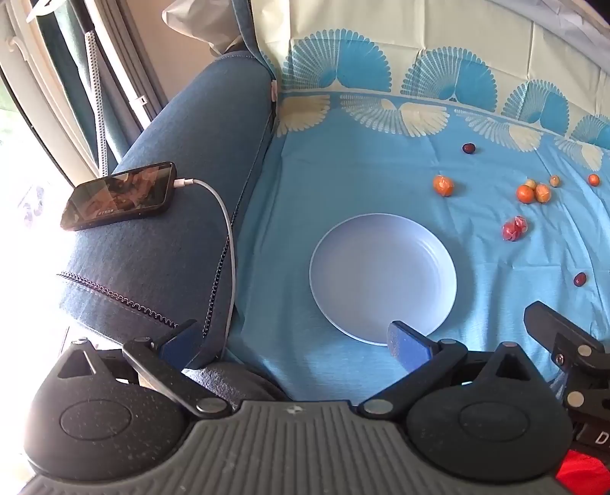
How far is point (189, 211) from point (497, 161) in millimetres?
601

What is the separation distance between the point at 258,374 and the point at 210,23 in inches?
29.75

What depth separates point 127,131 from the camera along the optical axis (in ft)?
2.322

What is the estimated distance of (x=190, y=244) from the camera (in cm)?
30.0

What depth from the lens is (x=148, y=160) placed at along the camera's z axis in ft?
1.070

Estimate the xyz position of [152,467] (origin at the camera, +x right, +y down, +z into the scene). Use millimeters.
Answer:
(-27, 40, 37)

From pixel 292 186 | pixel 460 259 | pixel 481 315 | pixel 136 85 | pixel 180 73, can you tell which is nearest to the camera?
pixel 481 315

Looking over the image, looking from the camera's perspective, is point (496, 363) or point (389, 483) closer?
point (389, 483)

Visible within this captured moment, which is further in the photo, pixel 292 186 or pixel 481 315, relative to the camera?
pixel 292 186

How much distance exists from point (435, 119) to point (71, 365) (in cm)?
73.3

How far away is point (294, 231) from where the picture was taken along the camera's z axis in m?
0.424

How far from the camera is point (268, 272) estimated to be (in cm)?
38.4

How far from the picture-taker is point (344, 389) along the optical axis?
306 millimetres

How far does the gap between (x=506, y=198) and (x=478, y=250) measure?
0.534 ft

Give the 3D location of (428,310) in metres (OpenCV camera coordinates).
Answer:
(0.169, 0.072, 0.332)

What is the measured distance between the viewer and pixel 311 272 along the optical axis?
1.190ft

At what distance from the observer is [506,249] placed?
367 millimetres

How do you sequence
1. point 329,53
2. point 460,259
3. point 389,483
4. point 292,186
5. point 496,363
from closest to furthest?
point 389,483
point 496,363
point 460,259
point 292,186
point 329,53

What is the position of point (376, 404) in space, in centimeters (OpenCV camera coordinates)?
(1.9, 3.7, 6.1)

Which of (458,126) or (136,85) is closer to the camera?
(458,126)

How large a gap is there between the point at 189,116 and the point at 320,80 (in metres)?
0.356

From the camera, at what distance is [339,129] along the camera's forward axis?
0.575 meters

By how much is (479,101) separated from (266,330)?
0.737 metres
